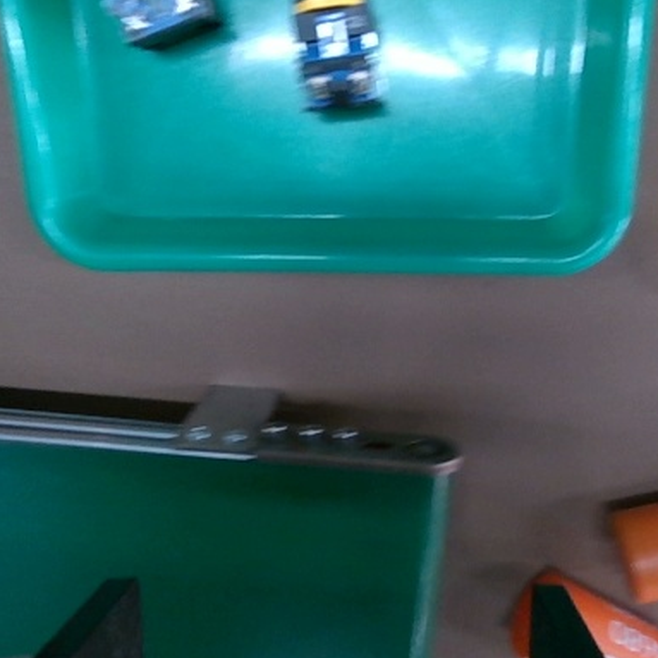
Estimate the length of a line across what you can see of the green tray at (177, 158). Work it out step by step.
Real size ≈ 25.2 cm
Edges: (16, 109), (641, 109)
Size in the image = 641 - 16 = 625 px
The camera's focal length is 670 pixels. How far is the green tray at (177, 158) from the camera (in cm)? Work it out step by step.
Distance = focal length * real size / size in the image = 670 * 25.2 / 625 = 27.0 cm
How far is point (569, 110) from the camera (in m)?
0.283
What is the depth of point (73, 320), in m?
0.321
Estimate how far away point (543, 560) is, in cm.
35.4
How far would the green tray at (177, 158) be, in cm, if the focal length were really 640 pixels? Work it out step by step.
Distance = focal length * real size / size in the image = 640 * 25.2 / 625 = 25.8 cm
